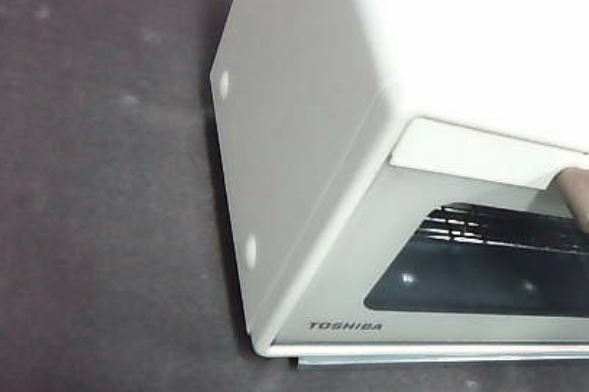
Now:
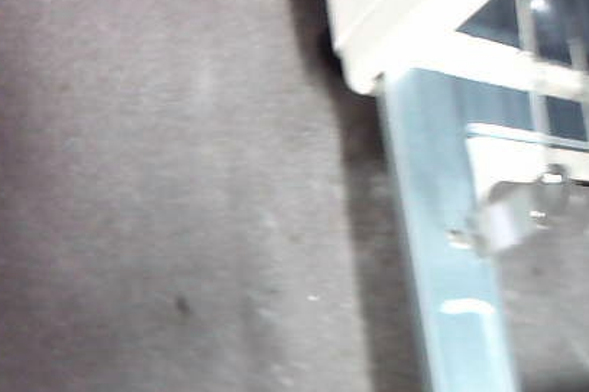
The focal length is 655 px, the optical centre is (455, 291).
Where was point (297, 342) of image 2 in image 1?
out of view
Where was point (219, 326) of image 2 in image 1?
out of view
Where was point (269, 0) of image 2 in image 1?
[214, 308]
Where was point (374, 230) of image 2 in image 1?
out of view
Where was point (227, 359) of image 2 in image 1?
out of view
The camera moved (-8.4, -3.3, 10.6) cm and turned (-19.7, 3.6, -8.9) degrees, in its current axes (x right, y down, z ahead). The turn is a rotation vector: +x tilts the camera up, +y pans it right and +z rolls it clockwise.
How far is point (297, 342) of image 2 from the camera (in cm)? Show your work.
Same point in image 1: out of view, so can't triangulate
Depth ~ 21.1 cm
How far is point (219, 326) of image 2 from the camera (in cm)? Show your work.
Same point in image 1: out of view, so can't triangulate
Depth ~ 19.8 cm
